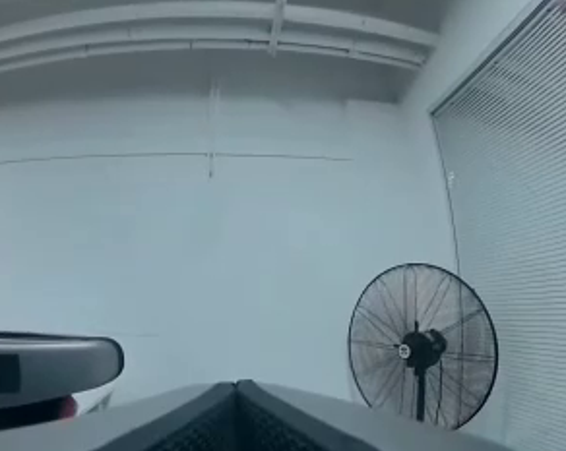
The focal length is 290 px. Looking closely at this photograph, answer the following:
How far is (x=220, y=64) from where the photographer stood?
202.0 centimetres

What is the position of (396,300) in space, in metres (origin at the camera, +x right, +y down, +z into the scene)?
(0.560, 0.362, 1.399)

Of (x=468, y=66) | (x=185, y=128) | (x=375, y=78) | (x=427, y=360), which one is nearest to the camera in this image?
(x=427, y=360)

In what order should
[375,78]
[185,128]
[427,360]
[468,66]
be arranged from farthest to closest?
[375,78]
[185,128]
[468,66]
[427,360]

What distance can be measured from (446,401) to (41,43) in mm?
3071

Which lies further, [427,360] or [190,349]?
[190,349]

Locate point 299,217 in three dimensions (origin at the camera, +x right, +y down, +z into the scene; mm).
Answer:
(102, -48, 1820)

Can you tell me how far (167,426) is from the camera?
0.231ft

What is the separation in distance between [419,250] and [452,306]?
0.631m

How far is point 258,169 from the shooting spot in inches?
73.06

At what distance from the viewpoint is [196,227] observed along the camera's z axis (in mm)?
1704

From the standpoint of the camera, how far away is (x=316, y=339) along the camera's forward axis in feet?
5.475

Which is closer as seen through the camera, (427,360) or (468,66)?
(427,360)

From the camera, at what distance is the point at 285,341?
163.9cm

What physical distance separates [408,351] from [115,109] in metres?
2.338

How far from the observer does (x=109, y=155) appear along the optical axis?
1716 mm

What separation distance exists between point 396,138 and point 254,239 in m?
1.262

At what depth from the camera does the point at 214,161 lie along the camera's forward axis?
182.0cm

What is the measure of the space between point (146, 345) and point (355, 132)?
194.6 centimetres

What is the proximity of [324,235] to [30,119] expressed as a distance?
233.2cm

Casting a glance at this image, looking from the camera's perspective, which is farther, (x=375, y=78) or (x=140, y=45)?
(x=375, y=78)

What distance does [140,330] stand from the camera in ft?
4.952

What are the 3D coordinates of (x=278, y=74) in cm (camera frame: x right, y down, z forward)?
(-1.2, -112.1, 207.4)
